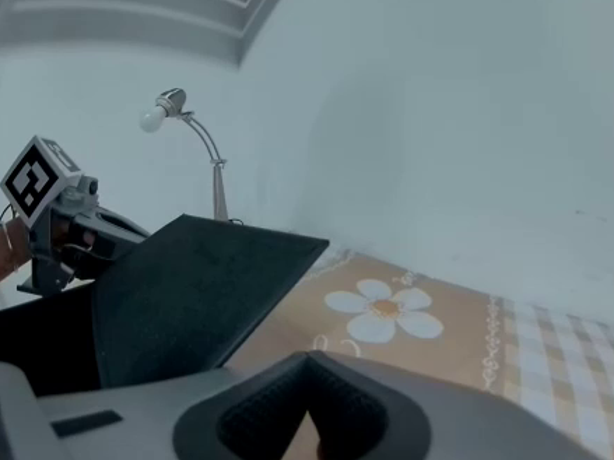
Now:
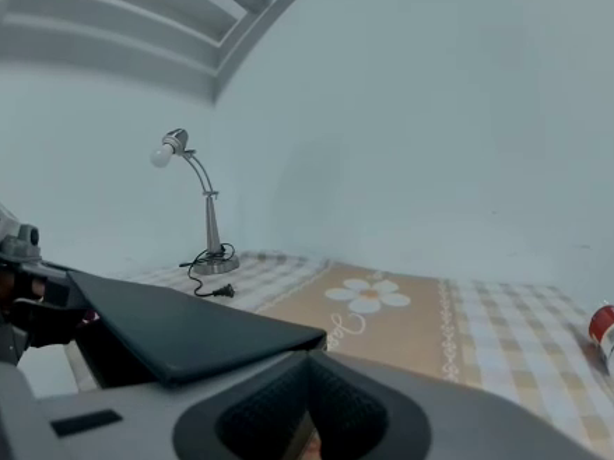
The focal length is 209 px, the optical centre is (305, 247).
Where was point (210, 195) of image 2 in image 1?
[218, 163]
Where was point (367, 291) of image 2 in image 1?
[384, 303]
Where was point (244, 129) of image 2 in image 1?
[266, 91]
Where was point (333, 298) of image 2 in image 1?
[334, 308]
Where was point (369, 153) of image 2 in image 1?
[411, 113]
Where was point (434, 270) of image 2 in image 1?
[484, 282]
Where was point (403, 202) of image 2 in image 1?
[454, 182]
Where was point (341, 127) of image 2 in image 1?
[376, 81]
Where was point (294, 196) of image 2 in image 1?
[315, 168]
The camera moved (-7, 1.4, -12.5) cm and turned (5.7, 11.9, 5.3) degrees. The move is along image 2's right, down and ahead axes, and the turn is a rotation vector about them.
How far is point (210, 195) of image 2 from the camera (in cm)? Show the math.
In image 1: (218, 163)
Lens distortion: too large to triangulate
Depth by eye ≈ 61.8 cm
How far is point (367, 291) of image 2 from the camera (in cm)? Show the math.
In image 1: (384, 303)
Lens distortion: small
Without the rotation = (384, 303) rotated by (-5.7, -11.9, -5.3) degrees = (345, 317)
Parallax in y = 317 − 291 = 26 px
Pixels from centre = 317 − 247 = 70 px
Depth = (focal length × move down − pixels from centre × move ahead) ÷ parallax = (209 × 1.4 − 70 × (-12.5)) ÷ 26 = (292.6 − (-875)) ÷ 26 = 1167.6 ÷ 26 = 44.9 cm
